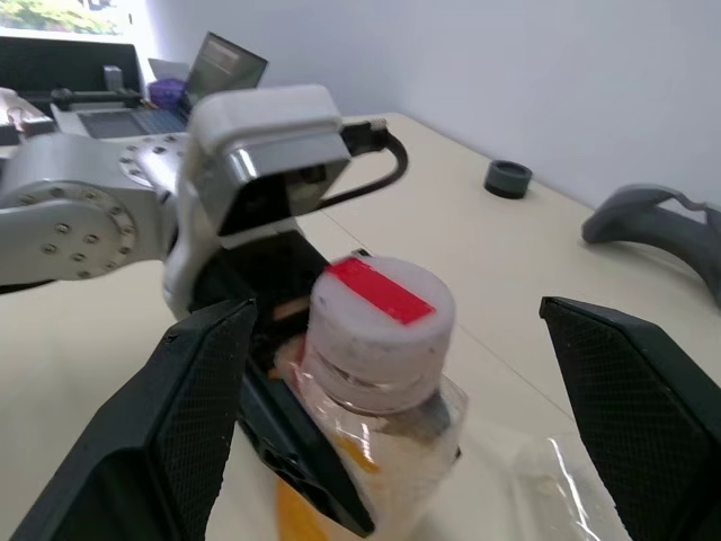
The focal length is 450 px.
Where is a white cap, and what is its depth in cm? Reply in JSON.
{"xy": [376, 361], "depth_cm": 10.4}
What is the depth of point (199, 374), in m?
0.070
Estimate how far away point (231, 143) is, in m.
0.115
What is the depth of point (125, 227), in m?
0.187
